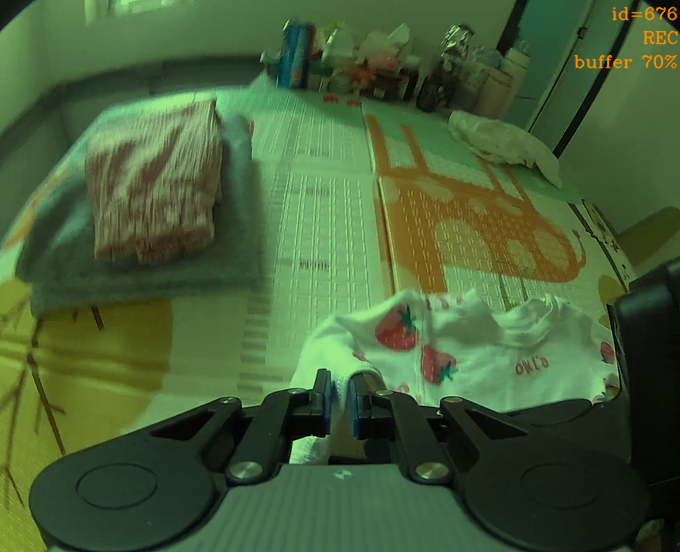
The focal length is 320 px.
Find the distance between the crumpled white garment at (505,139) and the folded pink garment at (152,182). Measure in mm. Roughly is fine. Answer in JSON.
{"answer_mm": 609}
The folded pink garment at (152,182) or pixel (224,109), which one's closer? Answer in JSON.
{"answer": "folded pink garment at (152,182)"}
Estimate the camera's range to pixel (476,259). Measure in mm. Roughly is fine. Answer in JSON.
{"answer_mm": 346}
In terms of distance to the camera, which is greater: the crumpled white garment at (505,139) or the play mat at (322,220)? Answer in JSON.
{"answer": "crumpled white garment"}
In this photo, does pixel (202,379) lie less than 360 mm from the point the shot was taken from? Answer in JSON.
{"answer": true}
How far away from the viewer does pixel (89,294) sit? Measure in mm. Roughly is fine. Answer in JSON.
{"answer_mm": 224}
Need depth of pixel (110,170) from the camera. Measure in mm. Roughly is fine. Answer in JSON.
{"answer_mm": 212}
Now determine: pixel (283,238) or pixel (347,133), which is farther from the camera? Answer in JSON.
{"answer": "pixel (347,133)"}
